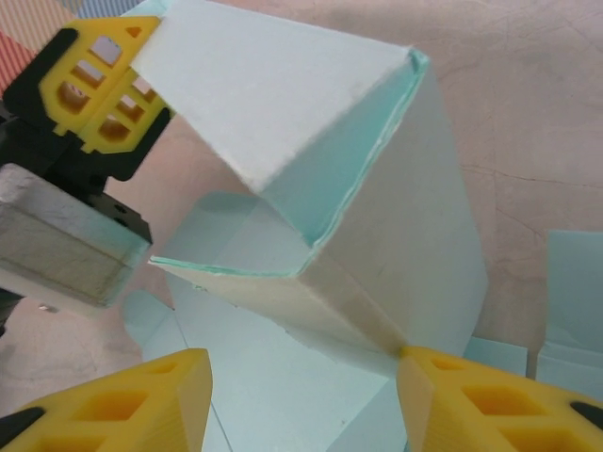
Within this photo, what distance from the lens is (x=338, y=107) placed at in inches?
2.53

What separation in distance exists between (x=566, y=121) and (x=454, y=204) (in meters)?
0.095

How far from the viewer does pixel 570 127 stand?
14.7 cm

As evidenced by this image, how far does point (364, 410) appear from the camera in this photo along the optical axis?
154 millimetres

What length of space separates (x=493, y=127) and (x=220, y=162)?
197 mm

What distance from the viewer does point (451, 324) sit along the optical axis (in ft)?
0.389

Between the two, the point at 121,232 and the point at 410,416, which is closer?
the point at 410,416

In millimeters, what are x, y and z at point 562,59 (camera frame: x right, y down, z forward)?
(115, -73, 159)

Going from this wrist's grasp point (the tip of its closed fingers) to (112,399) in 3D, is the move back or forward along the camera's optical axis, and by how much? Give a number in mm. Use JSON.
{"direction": "back", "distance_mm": 22}

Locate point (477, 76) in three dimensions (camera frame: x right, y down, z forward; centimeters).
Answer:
(8.9, -7.4, 18.2)

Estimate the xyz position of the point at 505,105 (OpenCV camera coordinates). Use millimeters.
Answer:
(95, -55, 167)

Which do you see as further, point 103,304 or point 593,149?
point 593,149

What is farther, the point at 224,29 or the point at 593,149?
the point at 593,149

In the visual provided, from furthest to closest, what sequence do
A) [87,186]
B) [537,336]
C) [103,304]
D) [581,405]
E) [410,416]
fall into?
[87,186] → [537,336] → [103,304] → [410,416] → [581,405]

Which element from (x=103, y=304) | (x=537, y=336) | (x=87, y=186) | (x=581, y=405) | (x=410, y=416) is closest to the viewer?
(x=581, y=405)

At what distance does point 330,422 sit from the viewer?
0.161 meters

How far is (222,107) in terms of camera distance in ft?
0.270

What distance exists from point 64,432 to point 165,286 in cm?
22.8

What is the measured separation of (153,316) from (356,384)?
17.3cm

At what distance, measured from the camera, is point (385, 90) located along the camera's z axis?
2.55 inches

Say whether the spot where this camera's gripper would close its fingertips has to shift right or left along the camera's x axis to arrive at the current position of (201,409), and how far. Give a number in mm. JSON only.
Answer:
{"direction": "left", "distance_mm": 24}

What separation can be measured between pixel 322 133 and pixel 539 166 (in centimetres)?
12.7

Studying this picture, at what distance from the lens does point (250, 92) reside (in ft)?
0.264

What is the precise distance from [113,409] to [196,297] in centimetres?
18.1

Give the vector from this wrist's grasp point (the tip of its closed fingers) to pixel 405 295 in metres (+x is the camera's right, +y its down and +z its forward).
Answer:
(0.025, -0.019, -0.004)

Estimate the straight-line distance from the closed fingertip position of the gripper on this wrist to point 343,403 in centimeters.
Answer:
8.2

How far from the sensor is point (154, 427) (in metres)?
0.060
